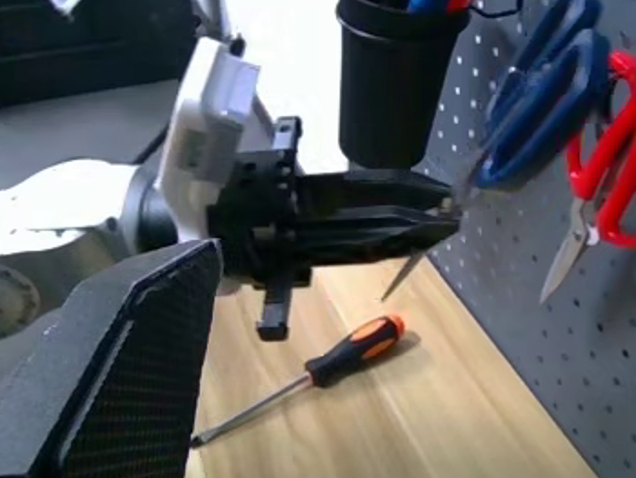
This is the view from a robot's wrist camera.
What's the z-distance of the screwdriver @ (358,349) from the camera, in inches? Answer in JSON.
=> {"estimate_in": 21.4}
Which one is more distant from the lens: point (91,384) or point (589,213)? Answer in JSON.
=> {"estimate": "point (589,213)"}
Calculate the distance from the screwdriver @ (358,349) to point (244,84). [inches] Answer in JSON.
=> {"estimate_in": 11.3}
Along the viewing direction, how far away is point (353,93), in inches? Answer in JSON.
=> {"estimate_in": 18.6}
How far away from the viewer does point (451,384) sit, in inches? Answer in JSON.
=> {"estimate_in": 20.7}
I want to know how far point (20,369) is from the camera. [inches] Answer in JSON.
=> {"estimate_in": 2.8}
